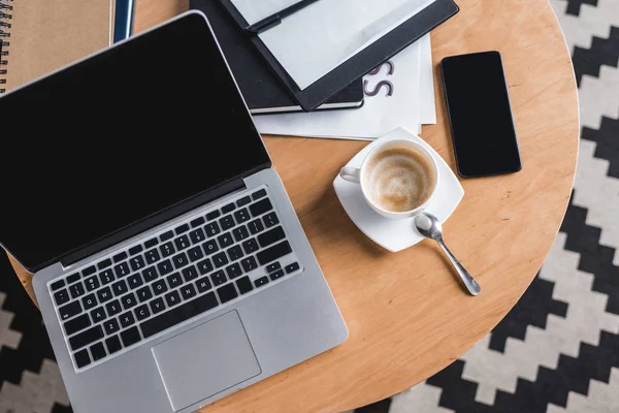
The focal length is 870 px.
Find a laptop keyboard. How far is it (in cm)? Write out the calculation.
Position in the image: (172, 279)
Edges: (63, 328), (282, 227)
Span in pixels = sqrt((282 - 63)^2 + (328 - 227)^2) = 241 px
Physical span: about 27.4 cm
Distance = focal length * physical span / span in pixels = 870 * 27.4 / 241 = 98.9 cm
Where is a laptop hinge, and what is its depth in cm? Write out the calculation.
Position in the image: (153, 221)
Edges: (62, 262), (243, 182)
Span in pixels = sqrt((243 - 62)^2 + (262 - 182)^2) = 198 px
Physical span: about 22.8 cm
Distance = focal length * physical span / span in pixels = 870 * 22.8 / 198 = 100.2 cm
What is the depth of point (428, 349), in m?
0.996
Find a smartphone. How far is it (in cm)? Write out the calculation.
Position in the image: (480, 115)
Edges: (468, 55), (492, 175)
Span in pixels = sqrt((492 - 468)^2 + (175 - 55)^2) = 122 px
Physical span: about 14.4 cm
Distance = focal length * physical span / span in pixels = 870 * 14.4 / 122 = 102.7 cm
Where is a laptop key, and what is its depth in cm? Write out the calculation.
Position in the image: (178, 314)
Edges: (141, 330), (216, 298)
Span in pixels = sqrt((216 - 141)^2 + (330 - 298)^2) = 82 px
Physical span: about 9.2 cm
Distance = focal length * physical span / span in pixels = 870 * 9.2 / 82 = 97.6 cm
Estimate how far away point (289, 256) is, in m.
0.984
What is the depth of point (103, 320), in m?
0.983
